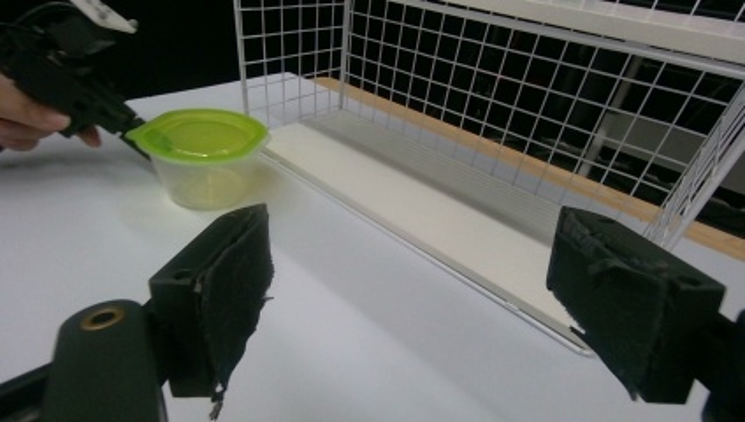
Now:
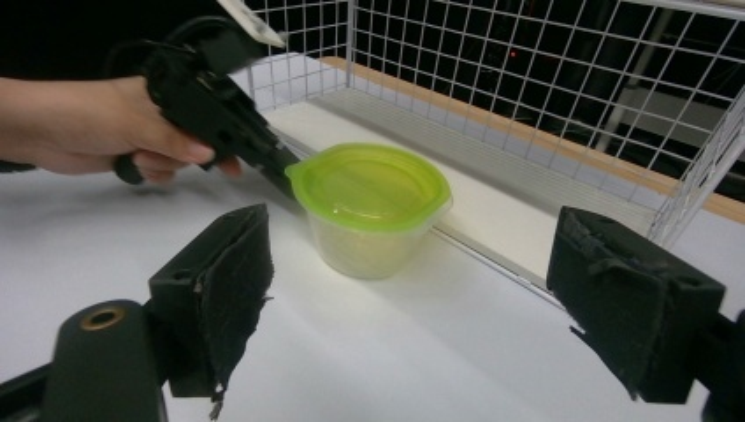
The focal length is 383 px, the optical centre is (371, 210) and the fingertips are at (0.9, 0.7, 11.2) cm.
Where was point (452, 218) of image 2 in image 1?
[438, 240]
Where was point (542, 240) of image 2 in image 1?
[530, 266]
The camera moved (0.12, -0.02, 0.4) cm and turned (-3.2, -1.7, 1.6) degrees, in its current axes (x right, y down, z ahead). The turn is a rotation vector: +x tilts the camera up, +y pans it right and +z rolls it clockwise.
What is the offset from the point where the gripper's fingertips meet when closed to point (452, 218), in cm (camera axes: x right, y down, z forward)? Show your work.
Match in image 1: (438, 240)
Lens distortion: small
Without the rotation = (438, 240) rotated by (3.2, 1.7, -1.6) degrees = (450, 217)
Parallax in x = 450 - 452 = -2 px, too small to triangulate
Estimated depth ≈ 31.7 cm
Right of the camera = (x - centre x) × depth / focal length = (452 - 371) × 31.7 / 383 = 6.7 cm
Down from the camera = (y - centre y) × depth / focal length = (218 - 210) × 31.7 / 383 = 0.7 cm
Offset = (right, down, depth) - fingertips = (6.7, 0.7, 31.7) - (0.9, 0.7, 11.2) = (5.8, 0.0, 20.5) cm
Would the fingertips close on that exact spot? no
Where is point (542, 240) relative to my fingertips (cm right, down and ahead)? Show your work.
Match in image 1: (530, 266)
Lens distortion: small
Without the rotation = (530, 266) rotated by (3.2, 1.7, -1.6) degrees = (544, 240)
Parallax in x = 544 - 542 = 2 px, too small to triangulate
Estimated depth ≈ 30.3 cm
Right of the camera = (x - centre x) × depth / focal length = (542 - 371) × 30.3 / 383 = 13.5 cm
Down from the camera = (y - centre y) × depth / focal length = (240 - 210) × 30.3 / 383 = 2.4 cm
Offset = (right, down, depth) - fingertips = (13.5, 2.4, 30.3) - (0.9, 0.7, 11.2) = (12.6, 1.7, 19.1) cm
Would the fingertips close on that exact spot? no
